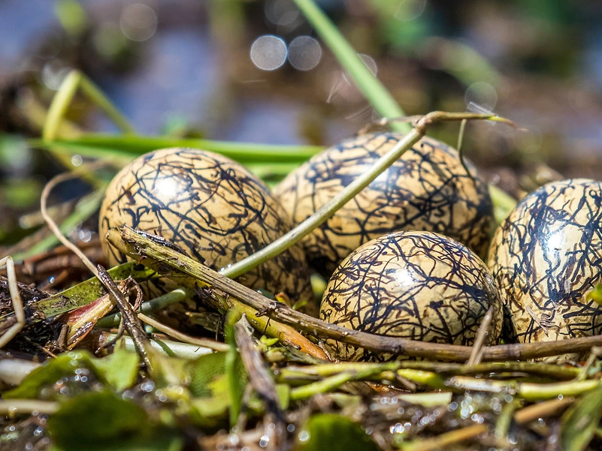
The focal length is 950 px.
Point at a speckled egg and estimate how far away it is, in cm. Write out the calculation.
Pixel: (388, 197)
Edge pixels: (278, 199), (488, 194)
Size in pixels = sqrt((488 - 278)**2 + (199 - 194)**2) = 210 px
Physical size ~ 2.9 cm
Depth = focal length * physical size / size in pixels = 950 * 2.9 / 210 = 13.1 cm
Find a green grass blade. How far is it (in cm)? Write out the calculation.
Pixel: (162, 142)
Edge pixels: (31, 142), (318, 151)
Size in pixels = sqrt((318 - 31)**2 + (151 - 142)**2) = 287 px
Physical size ~ 4.6 cm
Depth = focal length * physical size / size in pixels = 950 * 4.6 / 287 = 15.2 cm
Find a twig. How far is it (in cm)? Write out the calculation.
Pixel: (96, 269)
Edge pixels: (51, 178), (152, 371)
Size in pixels = sqrt((152 - 51)**2 + (371 - 178)**2) = 218 px
Physical size ~ 2.6 cm
Depth = focal length * physical size / size in pixels = 950 * 2.6 / 218 = 11.3 cm
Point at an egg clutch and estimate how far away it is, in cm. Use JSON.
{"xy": [401, 241], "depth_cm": 11.9}
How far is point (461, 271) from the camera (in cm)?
11.5
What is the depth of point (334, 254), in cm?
13.2
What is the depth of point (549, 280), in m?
0.119
